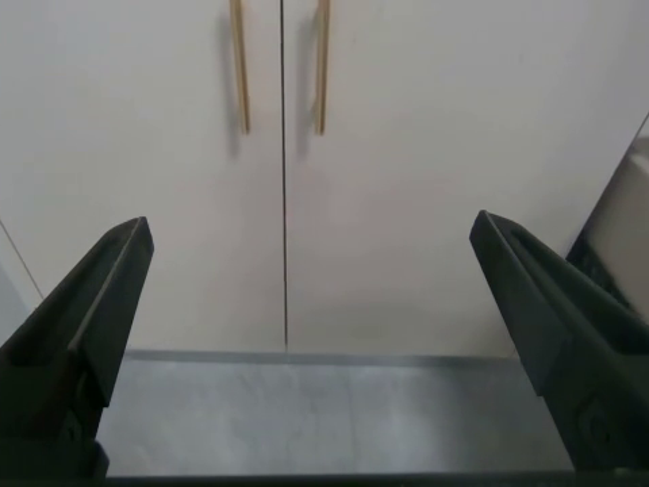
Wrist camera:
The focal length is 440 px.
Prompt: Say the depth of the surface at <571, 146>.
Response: 54.5 cm

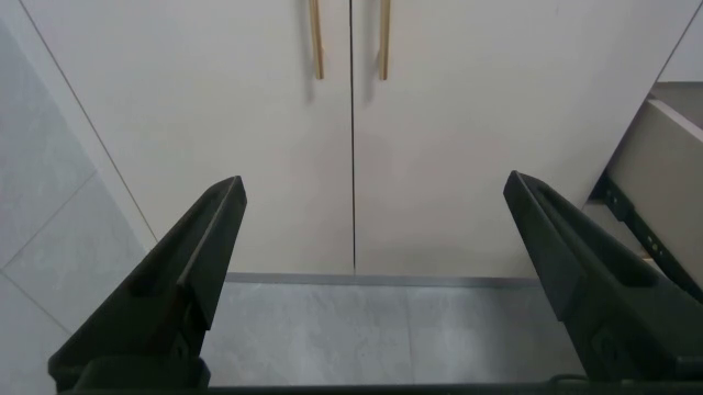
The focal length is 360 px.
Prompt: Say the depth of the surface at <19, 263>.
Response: 45.2 cm

